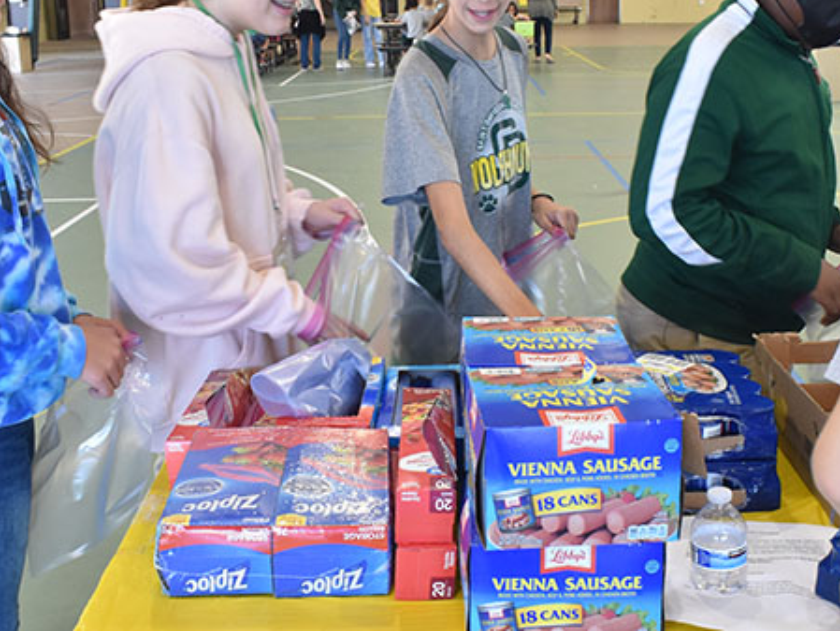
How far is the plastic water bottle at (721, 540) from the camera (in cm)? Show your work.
Edges: (718, 485), (718, 594)
Real size: about 14.1 cm
Size in pixels = 594 - 485 = 109 px
Focal length: about 960 px
Distance from the camera = focal length * real size / size in pixels = 960 * 14.1 / 109 = 124.2 cm
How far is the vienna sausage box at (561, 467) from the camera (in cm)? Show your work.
Edges: (466, 455), (682, 455)
Real size: about 23.8 cm
Size in pixels = 682 - 466 = 216 px
Distance from the camera = focal length * real size / size in pixels = 960 * 23.8 / 216 = 105.8 cm
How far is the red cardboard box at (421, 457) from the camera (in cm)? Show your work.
Edges: (425, 389), (425, 545)
Real size: about 19.4 cm
Size in pixels = 545 - 389 = 156 px
Distance from the camera = focal length * real size / size in pixels = 960 * 19.4 / 156 = 119.4 cm
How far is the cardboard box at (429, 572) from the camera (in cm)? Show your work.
Edges: (394, 572), (457, 572)
Real size: about 7.9 cm
Size in pixels = 457 - 394 = 63 px
Distance from the camera = focal length * real size / size in pixels = 960 * 7.9 / 63 = 120.4 cm
